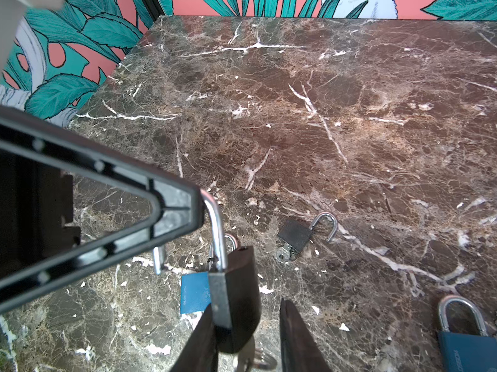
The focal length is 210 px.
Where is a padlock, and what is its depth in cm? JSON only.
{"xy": [469, 351], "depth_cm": 16.6}
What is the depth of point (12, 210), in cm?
7.0
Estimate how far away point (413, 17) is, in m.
0.369
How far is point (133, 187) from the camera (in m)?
0.066
